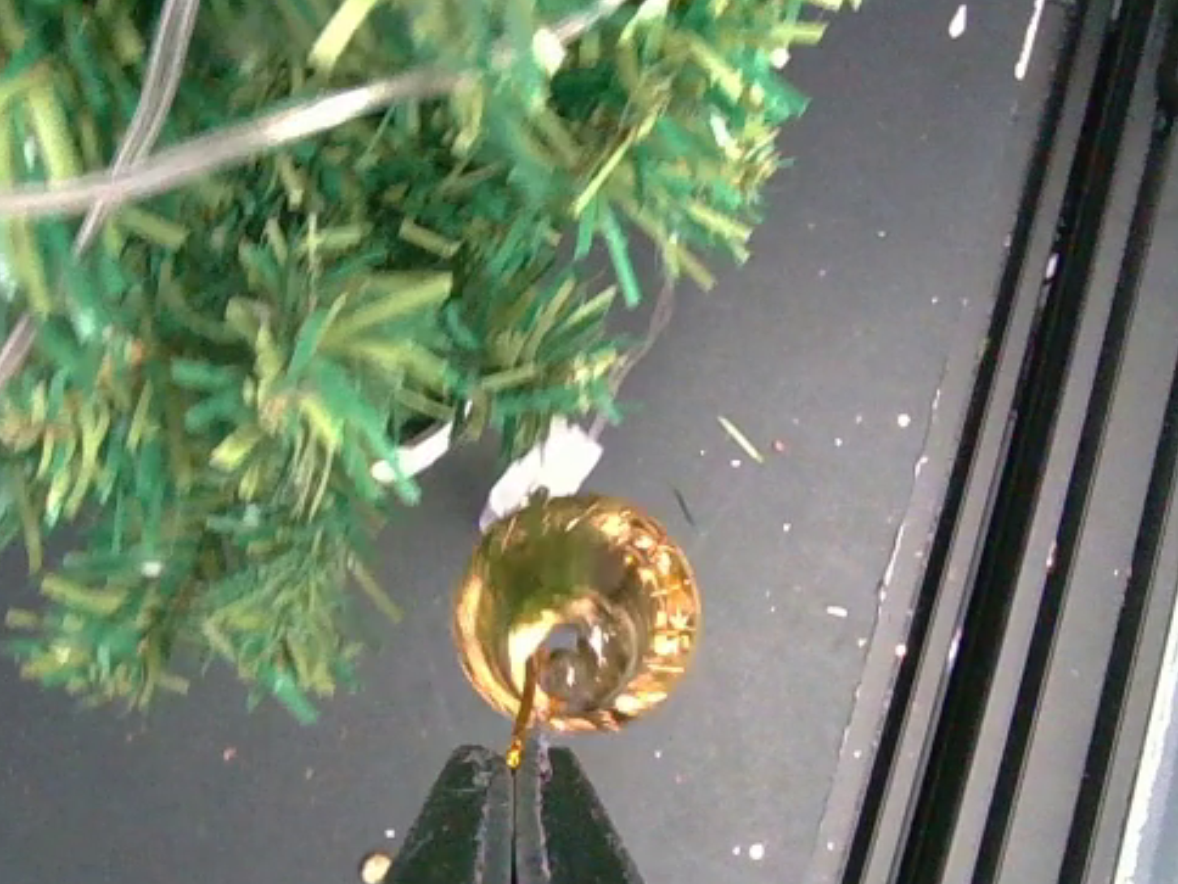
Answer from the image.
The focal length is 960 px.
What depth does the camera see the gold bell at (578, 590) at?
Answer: 124 mm.
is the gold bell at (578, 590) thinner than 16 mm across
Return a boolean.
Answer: False
